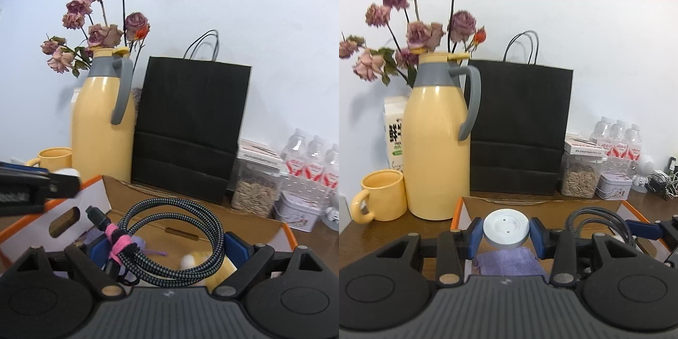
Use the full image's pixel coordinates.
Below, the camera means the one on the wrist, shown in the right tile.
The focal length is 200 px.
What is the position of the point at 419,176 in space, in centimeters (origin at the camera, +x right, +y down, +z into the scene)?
(-16.0, 1.2, 32.6)

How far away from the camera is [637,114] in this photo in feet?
1.840

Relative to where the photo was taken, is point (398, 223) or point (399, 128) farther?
point (399, 128)

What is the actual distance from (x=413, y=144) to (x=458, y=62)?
0.548ft

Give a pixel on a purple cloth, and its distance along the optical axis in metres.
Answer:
(508,263), 0.262 metres

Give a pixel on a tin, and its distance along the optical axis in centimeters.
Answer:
(614, 186), 49.6 centimeters

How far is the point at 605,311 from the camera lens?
39mm

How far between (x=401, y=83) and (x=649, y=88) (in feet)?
2.771

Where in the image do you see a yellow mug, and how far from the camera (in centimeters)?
(381, 195), 30.6 centimeters

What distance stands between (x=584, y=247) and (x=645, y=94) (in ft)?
2.298

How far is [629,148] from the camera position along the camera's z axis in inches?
21.72

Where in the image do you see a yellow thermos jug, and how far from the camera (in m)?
(437, 146), 0.313 m

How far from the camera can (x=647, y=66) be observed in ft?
1.628

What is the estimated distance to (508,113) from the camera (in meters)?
0.450

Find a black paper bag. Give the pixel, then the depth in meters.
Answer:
(519, 131), 0.461 meters

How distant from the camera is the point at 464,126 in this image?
1.008 feet

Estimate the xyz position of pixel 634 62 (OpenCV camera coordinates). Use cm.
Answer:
(43.8, -37.5, 49.4)

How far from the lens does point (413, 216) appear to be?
358mm

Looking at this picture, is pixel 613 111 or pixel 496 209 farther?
pixel 613 111

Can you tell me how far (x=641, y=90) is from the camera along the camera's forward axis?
53.1 cm

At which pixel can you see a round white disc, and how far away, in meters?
(506, 229), 0.133 meters

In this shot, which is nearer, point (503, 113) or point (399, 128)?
point (399, 128)

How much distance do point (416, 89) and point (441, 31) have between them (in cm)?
13.5
